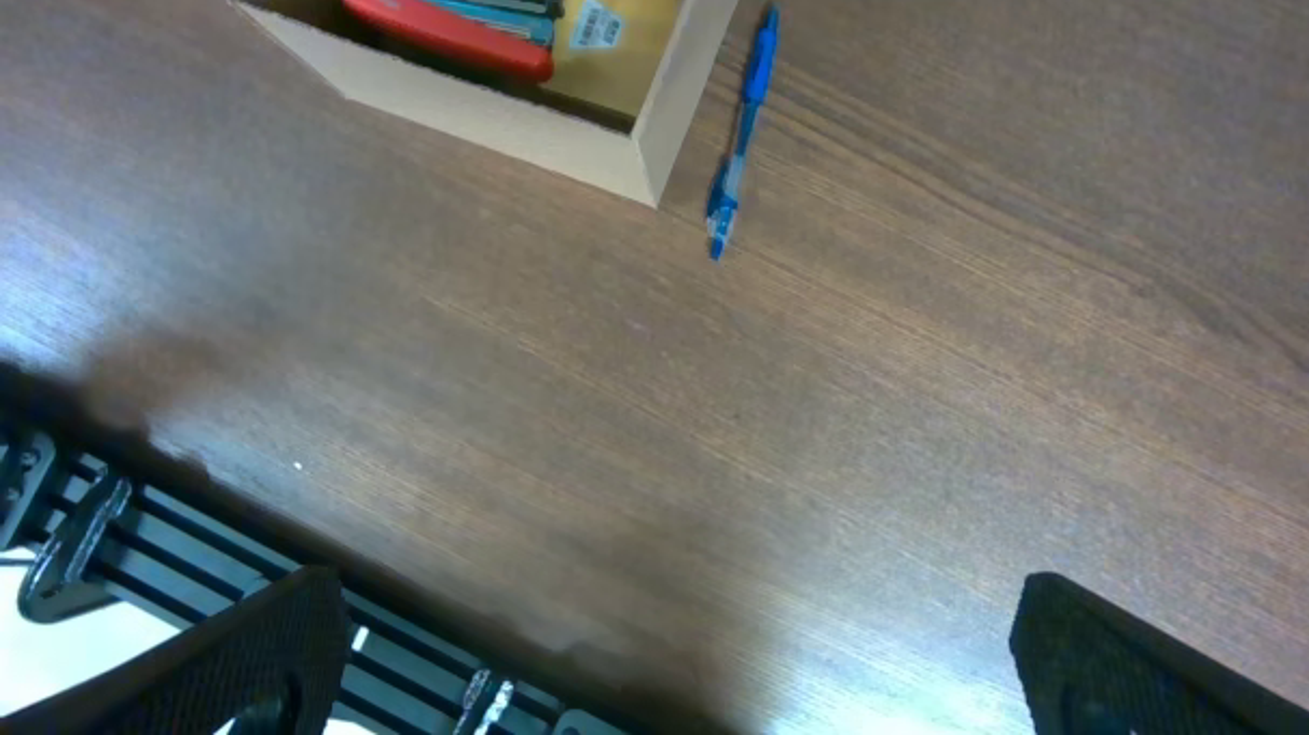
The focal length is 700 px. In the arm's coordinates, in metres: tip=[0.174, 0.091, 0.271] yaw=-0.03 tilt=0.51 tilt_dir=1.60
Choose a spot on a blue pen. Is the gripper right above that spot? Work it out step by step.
Blue pen: pixel (721, 214)
Spot straight below the gripper: (702, 452)
Error right in the picture: about 0.009 m
Error up in the picture: about 0.128 m
Picture right, in the arm's axes = (cos(yaw), sin(yaw)) = (cos(-0.03), sin(-0.03)) = (1.000, -0.030)
Picture up, in the arm's axes = (-sin(yaw), cos(yaw)) = (0.030, 1.000)
Move = error right * picture right + error up * picture up = 0.009 * (1.000, -0.030) + 0.128 * (0.030, 1.000) = (0.013, 0.128) m
New position = tip + move = (0.174, 0.091) + (0.013, 0.128) = (0.187, 0.219) m
Distance to move = sqrt(0.013^2 + 0.128^2) = 0.129 m
Lined up (within 0.02 m)? 0.129 >= 0.02, so no
